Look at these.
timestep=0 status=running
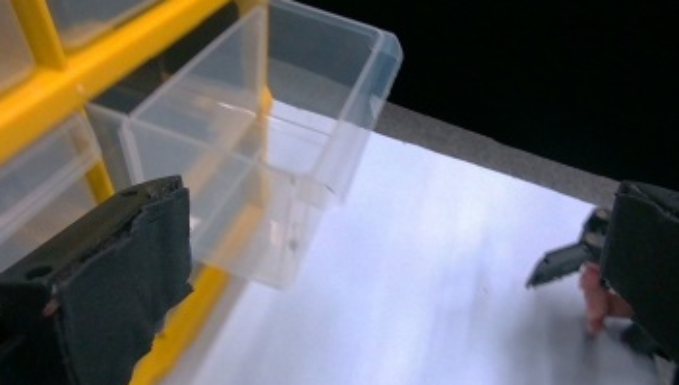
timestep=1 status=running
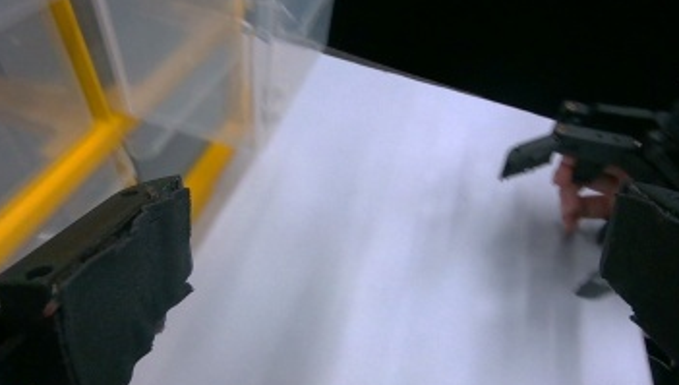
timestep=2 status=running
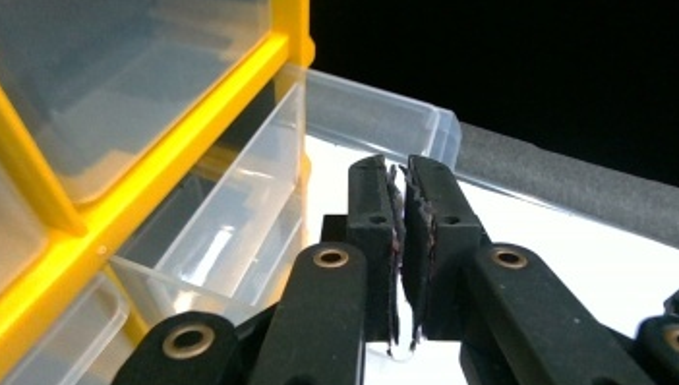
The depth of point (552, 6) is 37 inches.
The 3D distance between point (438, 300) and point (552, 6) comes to 43 inches.
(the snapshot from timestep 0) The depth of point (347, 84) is 9 inches.
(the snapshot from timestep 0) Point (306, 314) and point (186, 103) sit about 8 inches from each other.
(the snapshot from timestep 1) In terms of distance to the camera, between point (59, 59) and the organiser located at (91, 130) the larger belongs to the organiser located at (91, 130).
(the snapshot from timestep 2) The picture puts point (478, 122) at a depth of 50 inches.
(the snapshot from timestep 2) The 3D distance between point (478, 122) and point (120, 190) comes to 50 inches.
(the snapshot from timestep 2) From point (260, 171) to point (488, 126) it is 47 inches.
